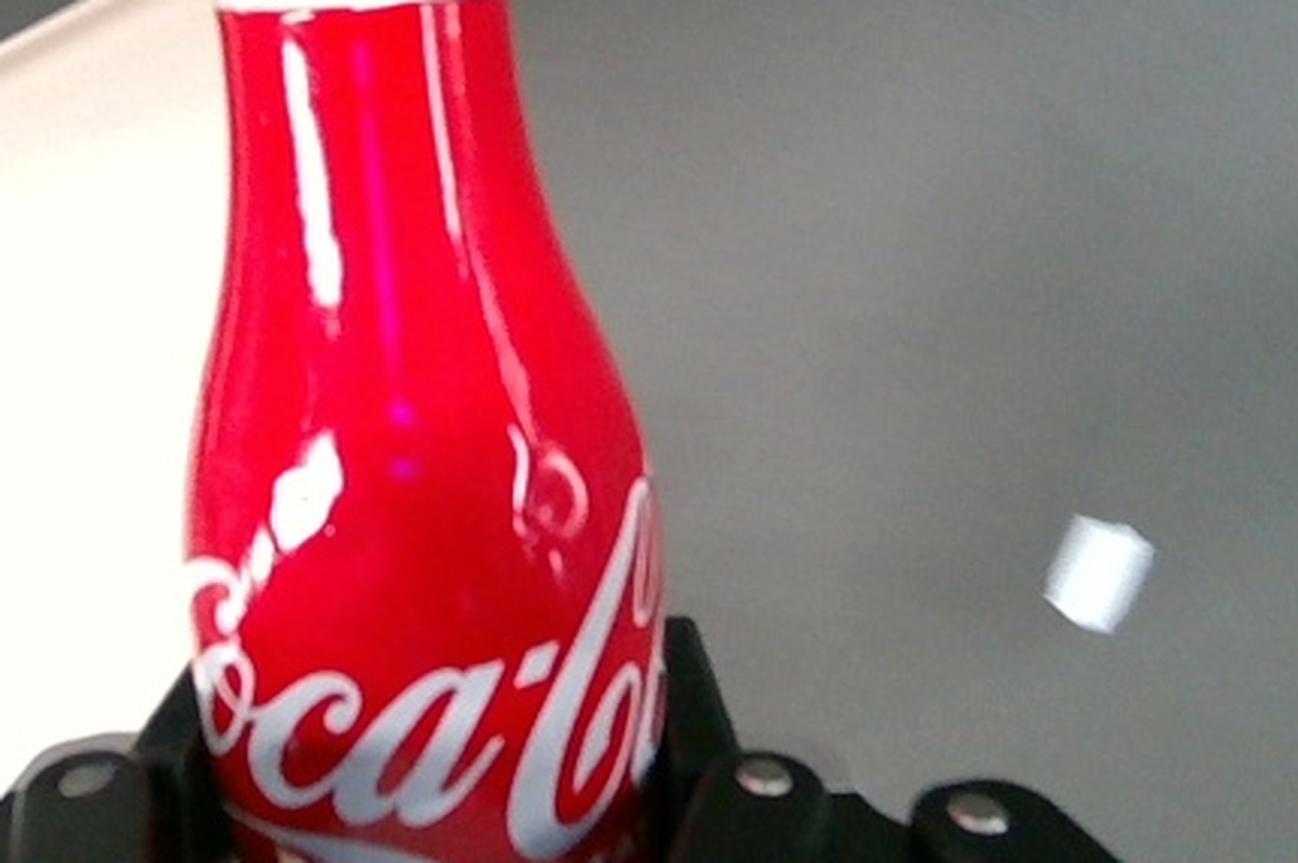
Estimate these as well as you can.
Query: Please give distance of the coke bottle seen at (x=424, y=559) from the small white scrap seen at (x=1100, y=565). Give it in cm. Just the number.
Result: 30.2
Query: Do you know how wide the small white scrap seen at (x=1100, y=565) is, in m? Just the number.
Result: 0.024
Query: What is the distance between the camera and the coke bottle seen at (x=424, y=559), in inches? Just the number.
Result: 4.1
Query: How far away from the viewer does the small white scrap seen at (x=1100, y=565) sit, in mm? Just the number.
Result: 339
